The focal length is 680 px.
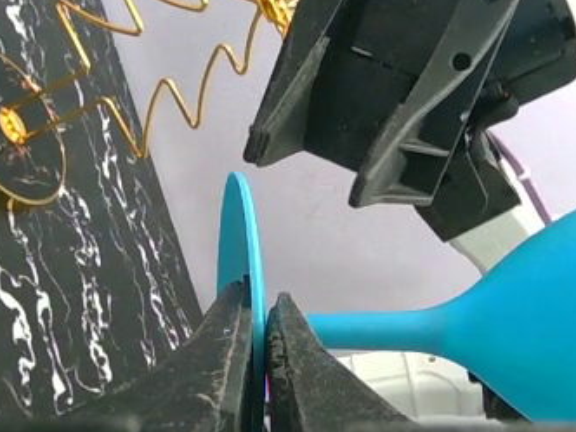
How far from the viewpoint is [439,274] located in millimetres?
878

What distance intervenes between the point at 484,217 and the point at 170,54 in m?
0.669

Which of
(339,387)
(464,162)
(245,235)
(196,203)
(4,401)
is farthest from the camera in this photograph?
(196,203)

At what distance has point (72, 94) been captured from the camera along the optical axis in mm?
795

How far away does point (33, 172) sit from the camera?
0.632 meters

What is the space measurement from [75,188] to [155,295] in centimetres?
16.9

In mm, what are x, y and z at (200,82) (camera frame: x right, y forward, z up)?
(-125, 970, 191)

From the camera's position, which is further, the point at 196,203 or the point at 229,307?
the point at 196,203

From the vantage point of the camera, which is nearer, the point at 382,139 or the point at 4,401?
the point at 382,139

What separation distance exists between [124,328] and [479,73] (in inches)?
21.00

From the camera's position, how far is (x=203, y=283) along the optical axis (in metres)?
0.945

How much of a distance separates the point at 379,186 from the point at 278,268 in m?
0.679

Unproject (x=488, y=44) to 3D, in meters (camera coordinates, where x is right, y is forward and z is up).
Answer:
(0.082, 0.281, 0.070)

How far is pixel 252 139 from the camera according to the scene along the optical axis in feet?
0.814

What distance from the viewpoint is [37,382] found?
1.846 ft

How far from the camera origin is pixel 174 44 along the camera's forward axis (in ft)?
3.225

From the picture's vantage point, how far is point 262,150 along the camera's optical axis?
0.249m

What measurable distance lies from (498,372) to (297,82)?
0.150m

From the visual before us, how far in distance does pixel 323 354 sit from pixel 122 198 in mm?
748

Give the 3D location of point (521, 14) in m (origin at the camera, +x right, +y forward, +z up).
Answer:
(0.123, 0.360, 0.106)

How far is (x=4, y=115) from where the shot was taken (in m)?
0.613

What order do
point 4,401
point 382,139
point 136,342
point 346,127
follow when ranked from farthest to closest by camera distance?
point 136,342
point 4,401
point 346,127
point 382,139

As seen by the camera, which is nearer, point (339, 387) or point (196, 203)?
point (339, 387)
